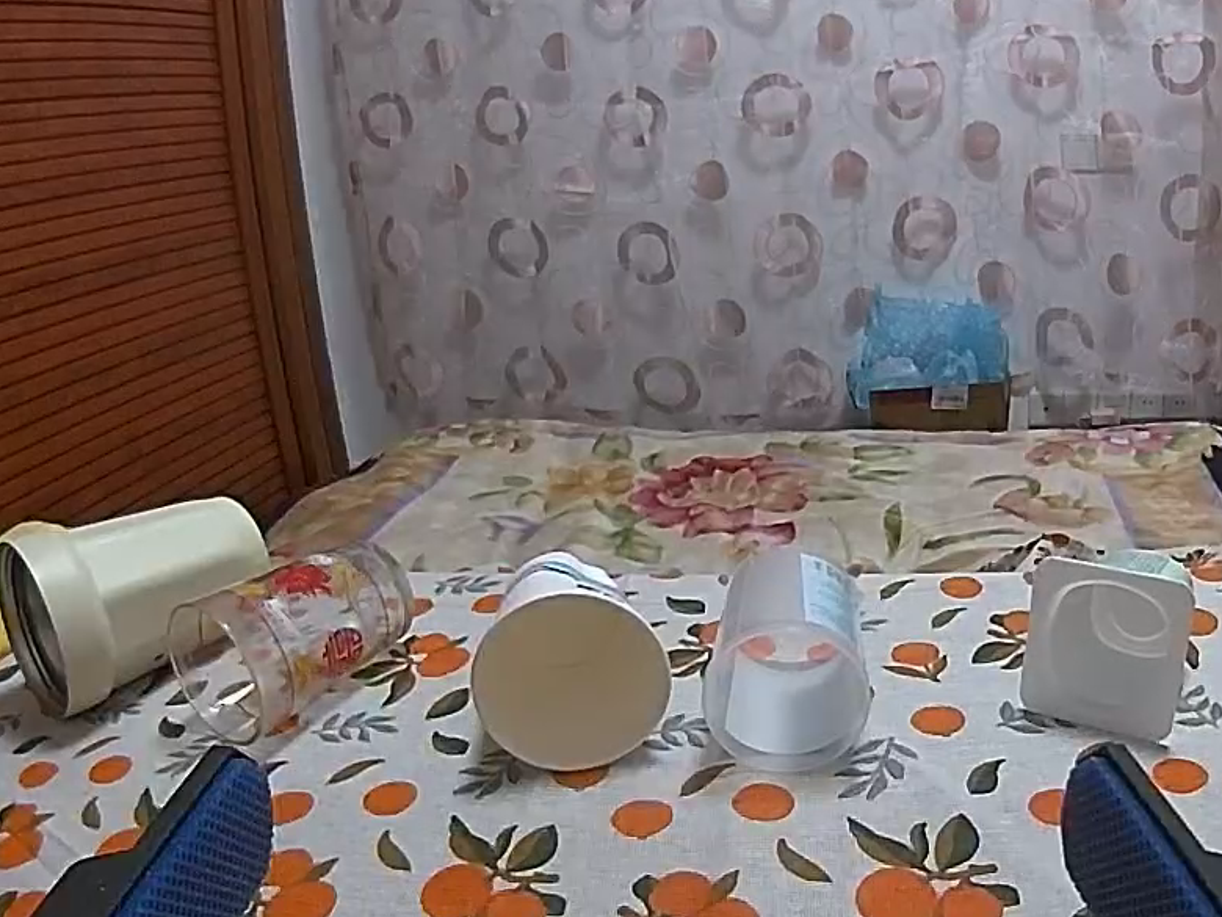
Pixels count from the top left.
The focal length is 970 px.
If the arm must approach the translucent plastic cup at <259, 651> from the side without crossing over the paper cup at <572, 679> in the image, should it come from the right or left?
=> left
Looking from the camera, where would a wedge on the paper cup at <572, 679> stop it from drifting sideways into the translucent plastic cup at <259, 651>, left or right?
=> left
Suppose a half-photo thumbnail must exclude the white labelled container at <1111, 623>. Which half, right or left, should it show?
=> left
